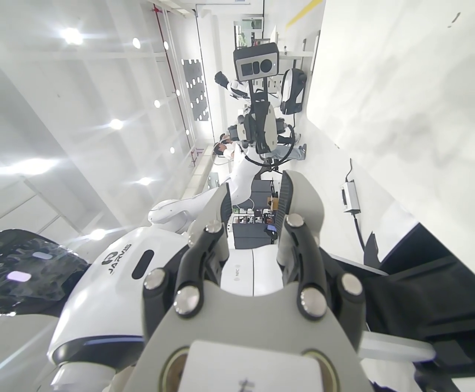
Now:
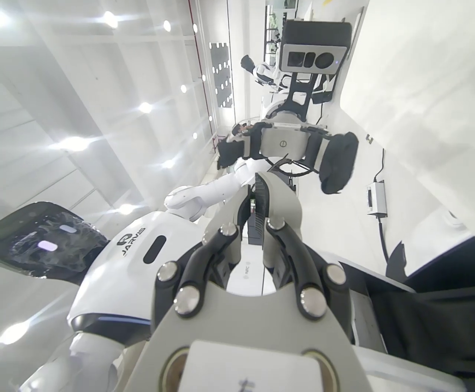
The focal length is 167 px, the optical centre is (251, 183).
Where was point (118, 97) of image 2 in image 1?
[85, 114]
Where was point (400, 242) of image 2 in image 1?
[372, 233]
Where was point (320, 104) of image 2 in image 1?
[292, 115]
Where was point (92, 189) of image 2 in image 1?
[56, 216]
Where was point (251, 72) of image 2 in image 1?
[225, 87]
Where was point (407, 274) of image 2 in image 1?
[380, 260]
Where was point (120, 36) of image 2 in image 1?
[84, 53]
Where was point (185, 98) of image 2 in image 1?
[159, 113]
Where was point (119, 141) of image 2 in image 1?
[87, 160]
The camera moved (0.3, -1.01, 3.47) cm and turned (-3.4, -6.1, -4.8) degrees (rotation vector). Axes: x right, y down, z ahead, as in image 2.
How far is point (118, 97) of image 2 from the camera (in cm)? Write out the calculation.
Same point in image 1: (85, 114)
Lens distortion: small
With the camera's turn undone = (85, 114) rotated by (3.4, 6.1, 4.8) degrees = (119, 97)
Shift in x = 119 - 118 = 1 px, too small to triangulate
Depth ~ 423.6 cm
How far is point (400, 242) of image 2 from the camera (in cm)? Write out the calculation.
Same point in image 1: (372, 233)
Lens distortion: small
With the camera's turn undone = (372, 233) rotated by (3.4, 6.1, 4.8) degrees = (394, 238)
Shift in x = 394 - 400 = -6 px, too small to triangulate
Depth ~ 69.0 cm
